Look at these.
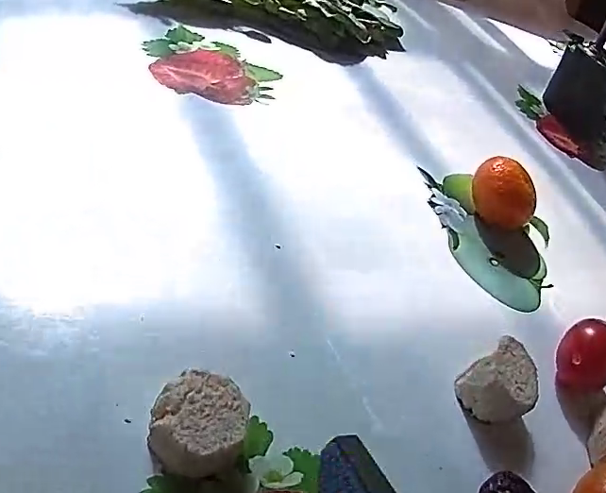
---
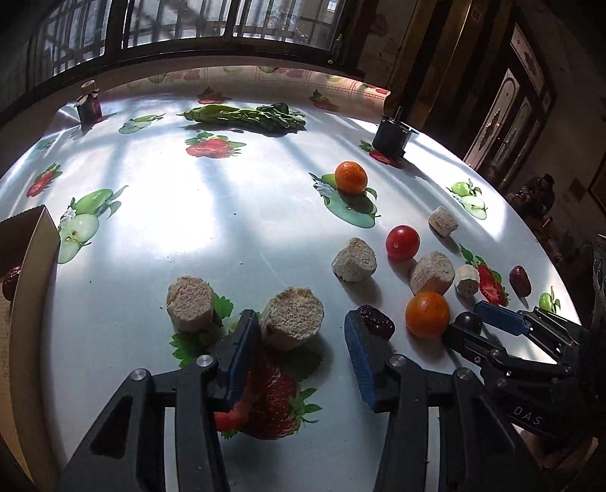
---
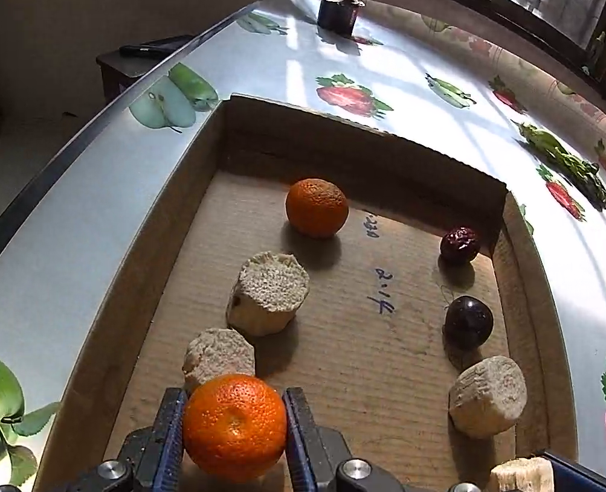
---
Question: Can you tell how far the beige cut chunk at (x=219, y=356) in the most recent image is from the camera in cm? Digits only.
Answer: 12.7

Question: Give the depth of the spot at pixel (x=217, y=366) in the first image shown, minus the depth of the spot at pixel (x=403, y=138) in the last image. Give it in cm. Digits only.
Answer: -4.2

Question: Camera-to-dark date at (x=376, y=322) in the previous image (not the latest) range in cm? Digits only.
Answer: 12.4

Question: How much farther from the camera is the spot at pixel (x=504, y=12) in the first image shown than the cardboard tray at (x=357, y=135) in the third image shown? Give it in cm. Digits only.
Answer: 34.9

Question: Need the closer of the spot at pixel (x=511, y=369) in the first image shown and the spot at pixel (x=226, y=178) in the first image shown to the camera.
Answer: spot at pixel (x=511, y=369) in the first image shown

